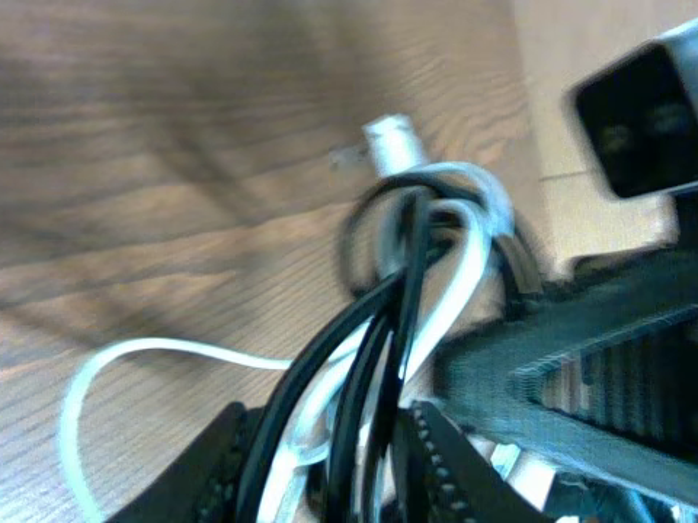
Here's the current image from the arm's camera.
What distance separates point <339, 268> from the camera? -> 12.3 in
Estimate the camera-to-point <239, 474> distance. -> 2.9 in
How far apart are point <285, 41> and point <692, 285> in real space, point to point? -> 10.1 in
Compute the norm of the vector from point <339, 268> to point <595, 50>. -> 23.2 in
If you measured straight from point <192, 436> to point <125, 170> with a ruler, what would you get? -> 4.8 in
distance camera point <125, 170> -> 7.7 in
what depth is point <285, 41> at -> 11.3 in
